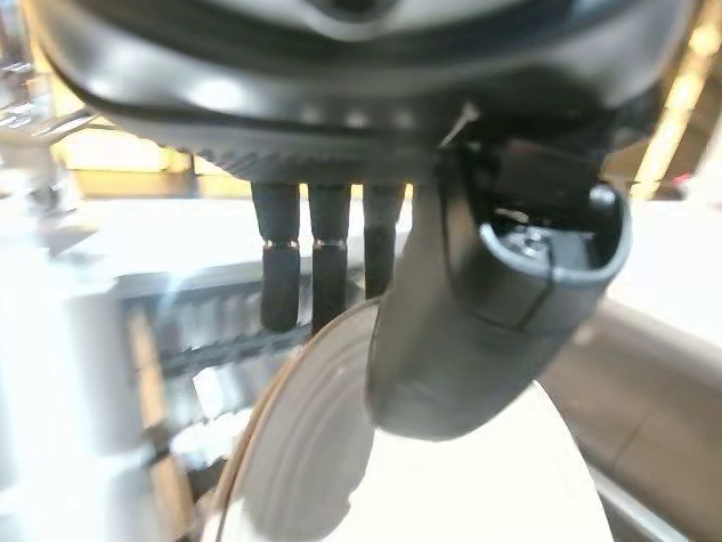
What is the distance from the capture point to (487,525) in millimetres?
152

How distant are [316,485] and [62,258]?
0.305 m

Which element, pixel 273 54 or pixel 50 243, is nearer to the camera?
pixel 273 54

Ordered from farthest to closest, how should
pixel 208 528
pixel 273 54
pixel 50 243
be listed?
1. pixel 50 243
2. pixel 208 528
3. pixel 273 54

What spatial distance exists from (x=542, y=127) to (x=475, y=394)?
2.01 inches

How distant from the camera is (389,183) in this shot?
7.6 cm

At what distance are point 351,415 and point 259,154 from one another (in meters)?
0.085

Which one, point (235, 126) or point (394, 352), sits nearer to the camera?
point (235, 126)

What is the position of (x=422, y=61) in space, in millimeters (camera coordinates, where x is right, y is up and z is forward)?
(8, 27, 46)

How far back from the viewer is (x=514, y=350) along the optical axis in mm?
61

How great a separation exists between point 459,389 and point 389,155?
49mm

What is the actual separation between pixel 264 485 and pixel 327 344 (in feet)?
0.132

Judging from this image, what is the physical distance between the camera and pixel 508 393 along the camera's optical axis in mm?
70

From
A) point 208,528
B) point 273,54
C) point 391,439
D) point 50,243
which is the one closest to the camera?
point 273,54

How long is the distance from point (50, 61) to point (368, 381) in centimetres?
8.9

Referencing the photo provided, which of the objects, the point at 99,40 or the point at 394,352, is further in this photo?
the point at 394,352

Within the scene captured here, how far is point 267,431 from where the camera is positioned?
0.299ft

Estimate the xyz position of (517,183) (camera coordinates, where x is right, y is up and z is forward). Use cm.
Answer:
(2.5, 1.4, 5.4)

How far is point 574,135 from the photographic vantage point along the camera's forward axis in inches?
2.06

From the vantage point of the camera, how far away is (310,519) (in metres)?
0.101

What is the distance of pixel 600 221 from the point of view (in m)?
0.054

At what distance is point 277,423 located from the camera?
0.094m

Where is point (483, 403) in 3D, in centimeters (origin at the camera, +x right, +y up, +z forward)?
(2.6, -2.8, 7.3)
